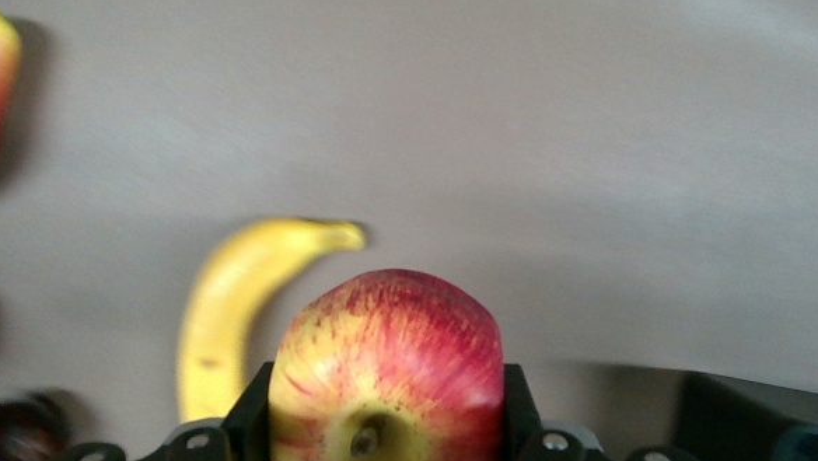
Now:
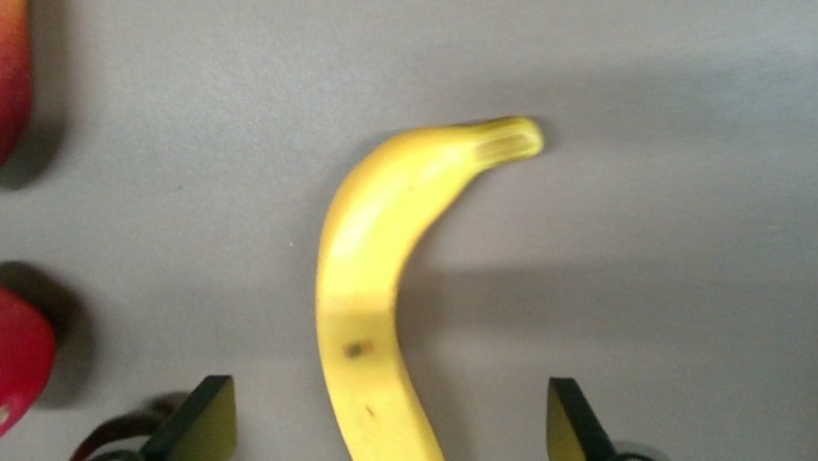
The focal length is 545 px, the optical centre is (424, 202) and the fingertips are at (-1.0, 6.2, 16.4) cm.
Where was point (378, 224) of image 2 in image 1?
[242, 278]
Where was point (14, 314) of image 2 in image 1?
out of view
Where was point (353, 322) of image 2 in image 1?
[212, 343]
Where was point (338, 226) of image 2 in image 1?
[213, 275]
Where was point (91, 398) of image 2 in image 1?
out of view
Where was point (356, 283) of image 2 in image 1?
[220, 316]
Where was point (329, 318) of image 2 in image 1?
[196, 338]
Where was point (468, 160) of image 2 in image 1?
[313, 245]
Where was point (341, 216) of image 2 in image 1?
[216, 268]
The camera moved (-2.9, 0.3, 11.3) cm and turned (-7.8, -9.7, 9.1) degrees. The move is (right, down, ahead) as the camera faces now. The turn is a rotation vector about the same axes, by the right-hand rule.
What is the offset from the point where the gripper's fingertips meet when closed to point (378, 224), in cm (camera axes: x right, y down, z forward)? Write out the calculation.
Match in image 1: (242, 278)
Lens distortion: small, but the point shifts too little to triangulate reliably
Depth by eye ≈ 20.7 cm
Right of the camera = (x − centre x) × depth / focal length = (378 − 424) × 20.7 / 545 = -1.7 cm
Down from the camera = (y − centre y) × depth / focal length = (224 − 202) × 20.7 / 545 = 0.8 cm
Offset = (right, down, depth) − fingertips = (-1.7, 0.8, 20.7) − (-1.0, 6.2, 16.4) = (-0.7, -5.4, 4.3) cm
Is that point where the fingertips would close? no
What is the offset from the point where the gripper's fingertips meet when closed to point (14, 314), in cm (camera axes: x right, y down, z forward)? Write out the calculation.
Match in image 1: out of view, so can't triangulate
Depth by eye ≈ 23.5 cm
Right of the camera ≈ -17.9 cm
Down from the camera ≈ 4.9 cm
Offset = (right, down, depth) − fingertips = (-17.9, 4.9, 23.5) − (-1.0, 6.2, 16.4) = (-16.9, -1.3, 7.1) cm
Is that point where the fingertips would close? no
